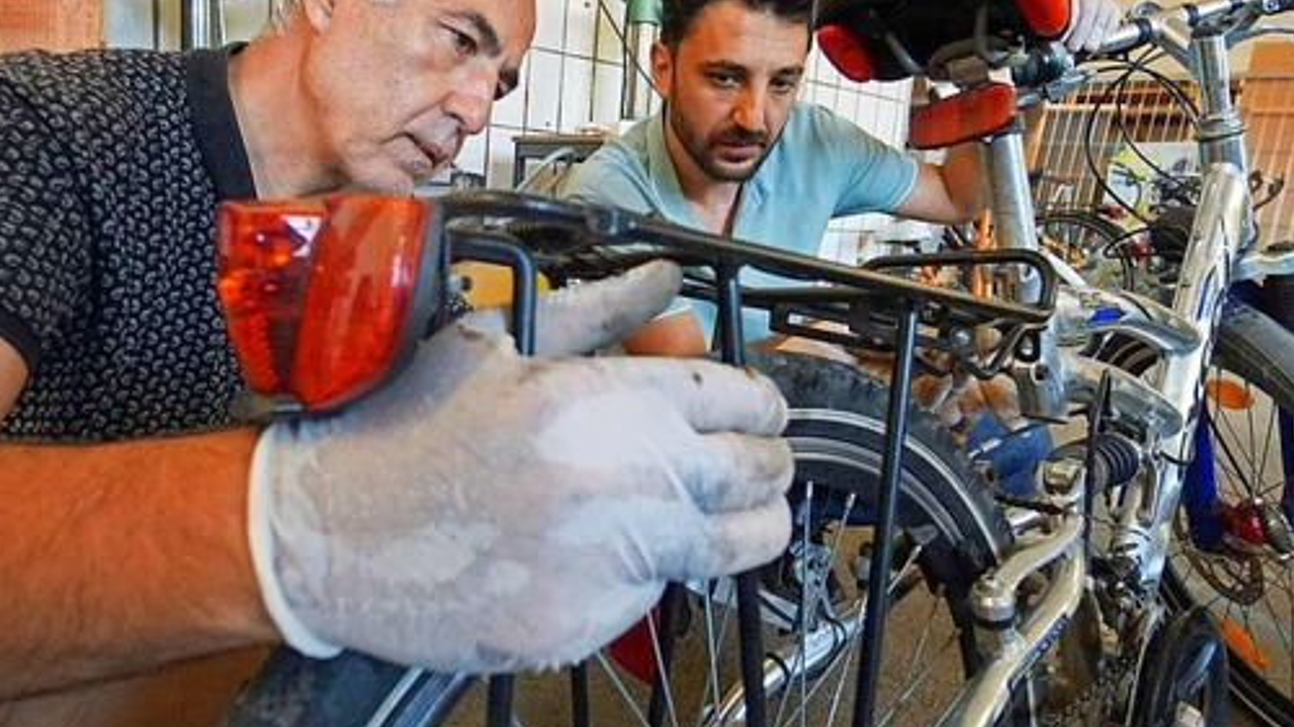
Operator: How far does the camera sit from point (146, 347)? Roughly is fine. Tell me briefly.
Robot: It's 70 cm away.
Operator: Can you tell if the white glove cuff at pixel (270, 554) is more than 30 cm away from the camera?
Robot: yes
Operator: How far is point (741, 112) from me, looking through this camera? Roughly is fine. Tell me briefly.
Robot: 118 cm, roughly.
